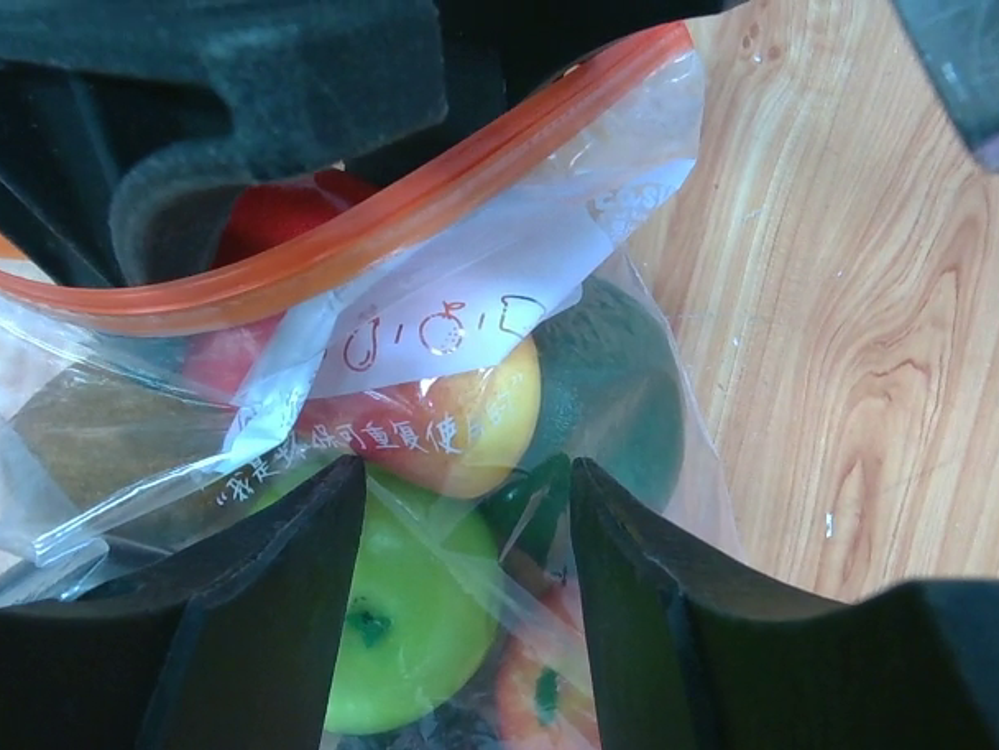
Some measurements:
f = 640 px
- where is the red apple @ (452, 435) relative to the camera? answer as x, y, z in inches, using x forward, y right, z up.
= (5.3, -0.3, -0.4)
